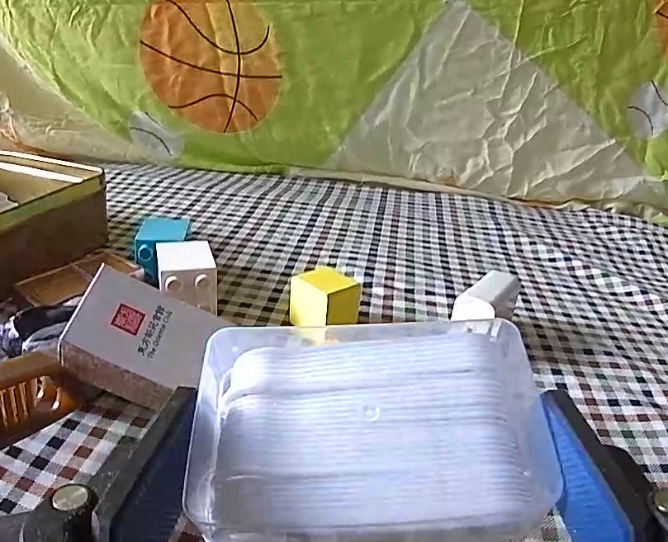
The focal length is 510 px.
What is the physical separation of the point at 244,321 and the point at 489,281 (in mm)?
136

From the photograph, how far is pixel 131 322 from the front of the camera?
181 millimetres

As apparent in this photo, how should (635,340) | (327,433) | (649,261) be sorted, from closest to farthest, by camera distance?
(327,433) → (635,340) → (649,261)

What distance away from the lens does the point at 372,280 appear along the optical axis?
33.7cm

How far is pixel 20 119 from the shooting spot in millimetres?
517

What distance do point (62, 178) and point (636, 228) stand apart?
0.540 meters

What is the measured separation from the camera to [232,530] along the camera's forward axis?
9.3 centimetres

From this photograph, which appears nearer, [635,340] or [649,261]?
[635,340]

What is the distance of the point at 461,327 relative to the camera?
0.407 feet

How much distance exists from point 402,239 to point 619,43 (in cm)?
34.1

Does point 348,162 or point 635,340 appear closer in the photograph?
point 635,340

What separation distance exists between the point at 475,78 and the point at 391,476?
46.9 centimetres

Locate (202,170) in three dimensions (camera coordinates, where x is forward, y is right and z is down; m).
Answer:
(0.551, -0.149, -0.112)

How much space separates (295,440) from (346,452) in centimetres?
1.2

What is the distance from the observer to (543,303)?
12.97 inches

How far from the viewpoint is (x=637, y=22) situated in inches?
17.36

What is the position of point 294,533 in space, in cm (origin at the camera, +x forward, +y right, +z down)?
(9.2, -0.9, 5.3)

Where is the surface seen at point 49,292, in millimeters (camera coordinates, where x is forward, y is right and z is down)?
(247, -156, 12)

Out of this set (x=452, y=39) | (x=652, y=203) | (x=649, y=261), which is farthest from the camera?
(x=652, y=203)

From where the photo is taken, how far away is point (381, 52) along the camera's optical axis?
472 millimetres

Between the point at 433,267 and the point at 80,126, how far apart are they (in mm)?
439

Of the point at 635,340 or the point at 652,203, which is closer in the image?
the point at 635,340

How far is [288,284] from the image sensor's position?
1.069ft
